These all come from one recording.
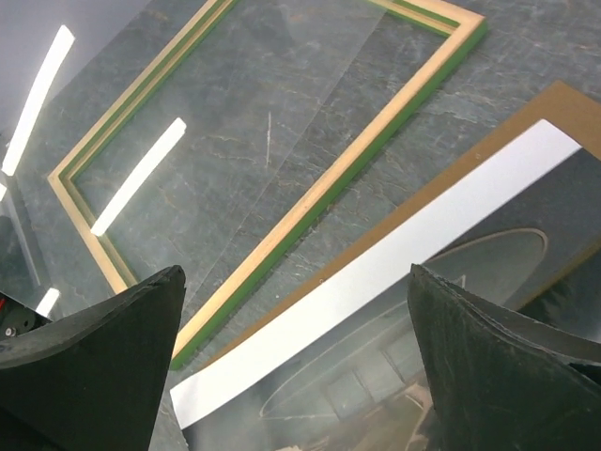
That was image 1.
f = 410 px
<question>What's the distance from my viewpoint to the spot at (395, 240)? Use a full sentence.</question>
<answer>From the viewpoint of this photo, the spot at (395, 240) is 13.3 in away.</answer>
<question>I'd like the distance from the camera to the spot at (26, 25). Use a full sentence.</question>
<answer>The estimated depth of the spot at (26, 25) from the camera is 23.9 in.</answer>
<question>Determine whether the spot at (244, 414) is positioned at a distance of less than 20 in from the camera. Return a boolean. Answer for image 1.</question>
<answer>true</answer>
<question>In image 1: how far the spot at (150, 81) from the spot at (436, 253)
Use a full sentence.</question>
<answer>The 3D distance between the spot at (150, 81) and the spot at (436, 253) comes to 17.1 in.</answer>
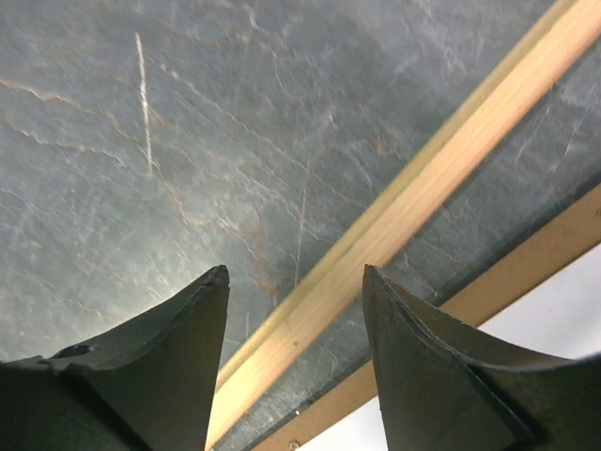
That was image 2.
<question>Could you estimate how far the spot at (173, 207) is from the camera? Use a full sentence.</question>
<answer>Relative to the camera, the spot at (173, 207) sits at a depth of 7.7 in.</answer>
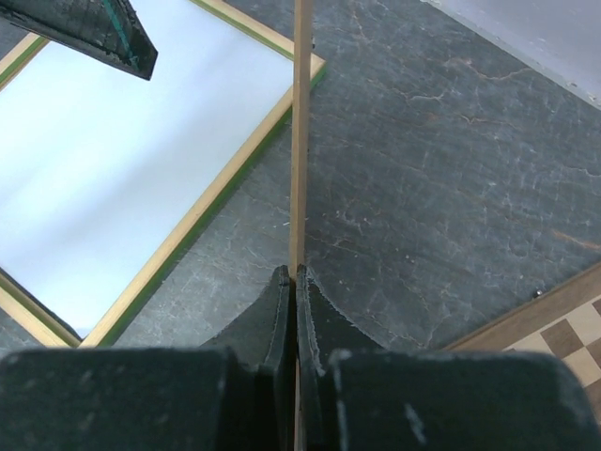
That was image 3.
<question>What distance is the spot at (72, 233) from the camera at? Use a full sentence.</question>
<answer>Measured from the camera, the spot at (72, 233) is 17.9 in away.</answer>
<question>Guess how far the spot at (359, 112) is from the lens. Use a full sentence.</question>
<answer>By my estimate, the spot at (359, 112) is 19.2 in from the camera.</answer>
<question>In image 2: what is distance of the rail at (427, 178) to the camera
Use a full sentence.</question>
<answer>In camera coordinates, the rail at (427, 178) has a depth of 6.9 in.</answer>
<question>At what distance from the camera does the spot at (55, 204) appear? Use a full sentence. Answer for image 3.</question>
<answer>In camera coordinates, the spot at (55, 204) has a depth of 18.3 in.</answer>
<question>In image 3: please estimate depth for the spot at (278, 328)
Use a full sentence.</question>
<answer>The spot at (278, 328) appears at a camera distance of 3.5 in.</answer>
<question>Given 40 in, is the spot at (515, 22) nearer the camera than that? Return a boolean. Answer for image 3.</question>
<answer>true</answer>
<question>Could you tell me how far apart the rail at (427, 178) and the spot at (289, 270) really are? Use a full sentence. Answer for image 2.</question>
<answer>The direct distance between the rail at (427, 178) and the spot at (289, 270) works out to 2.9 in.</answer>
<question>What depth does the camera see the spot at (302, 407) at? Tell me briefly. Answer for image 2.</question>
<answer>The camera depth at the spot at (302, 407) is 7.5 in.</answer>
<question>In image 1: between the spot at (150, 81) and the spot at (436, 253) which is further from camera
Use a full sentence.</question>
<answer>Measured from the camera, the farther of the spot at (150, 81) and the spot at (436, 253) is the spot at (150, 81).</answer>
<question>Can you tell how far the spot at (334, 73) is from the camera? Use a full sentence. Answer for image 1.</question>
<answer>The distance between the lens and the spot at (334, 73) is 17.2 in.</answer>
